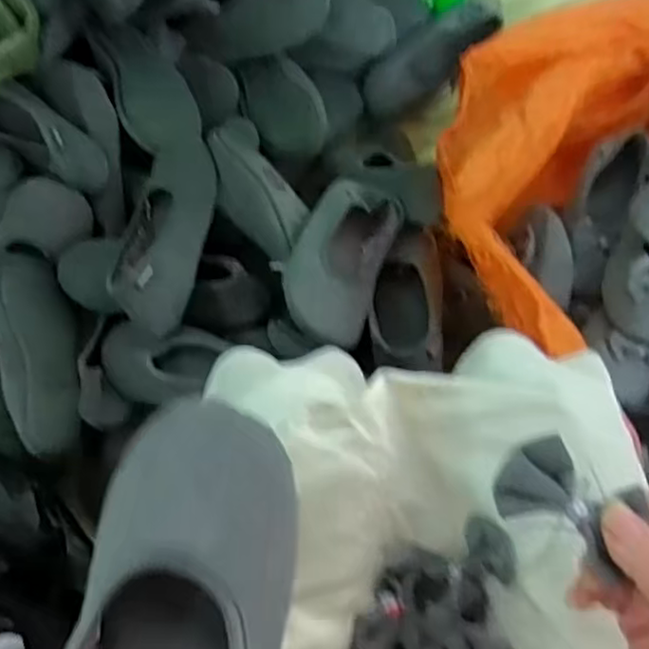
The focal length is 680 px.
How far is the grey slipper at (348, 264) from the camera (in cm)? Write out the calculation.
Edges: (362, 183), (307, 334)
True span parallel to the image plane ≈ 17.3 cm
Span in pixels = √((362 − 307)² + (334 − 183)²) = 161 px
Distance from the camera = focal length × true span / span in pixels = 680 × 17.3 / 161 = 73.1 cm
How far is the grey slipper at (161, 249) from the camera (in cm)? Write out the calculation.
Edges: (201, 139), (136, 324)
True span parallel to the image plane ≈ 21.6 cm
Span in pixels = √((201 − 136)² + (324 − 139)²) = 196 px
Distance from the camera = focal length × true span / span in pixels = 680 × 21.6 / 196 = 74.9 cm
